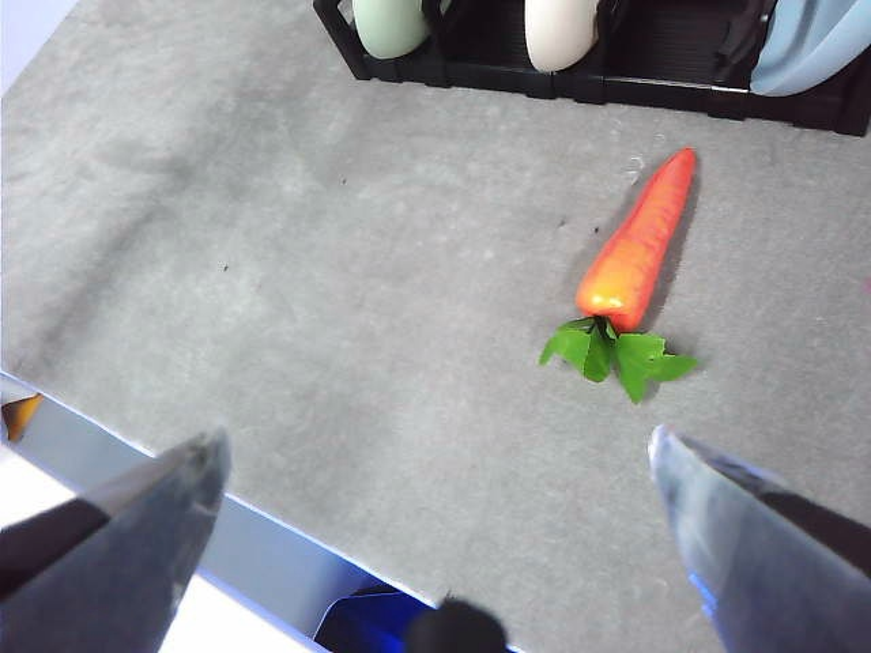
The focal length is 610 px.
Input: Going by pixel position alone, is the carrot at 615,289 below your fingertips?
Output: No.
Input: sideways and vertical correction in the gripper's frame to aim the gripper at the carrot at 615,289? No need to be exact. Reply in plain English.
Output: Move 10 cm right and 4 cm down.
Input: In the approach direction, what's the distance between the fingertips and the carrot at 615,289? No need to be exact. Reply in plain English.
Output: 22 cm from the fingertips.
